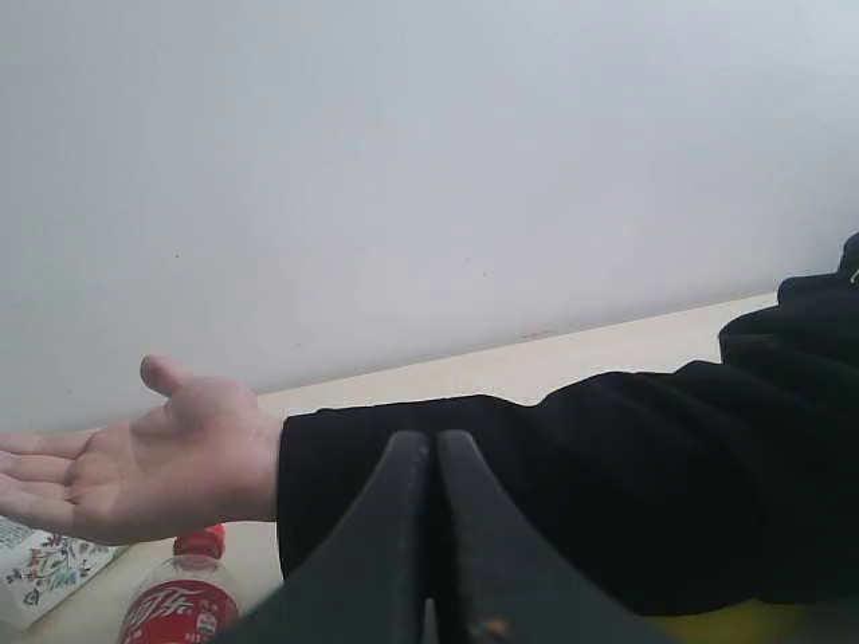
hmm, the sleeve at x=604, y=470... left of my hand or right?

Right, judging by the image.

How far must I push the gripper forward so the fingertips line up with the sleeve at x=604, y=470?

Approximately 13.0 cm.

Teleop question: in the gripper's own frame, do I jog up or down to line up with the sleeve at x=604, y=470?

Move the gripper down.

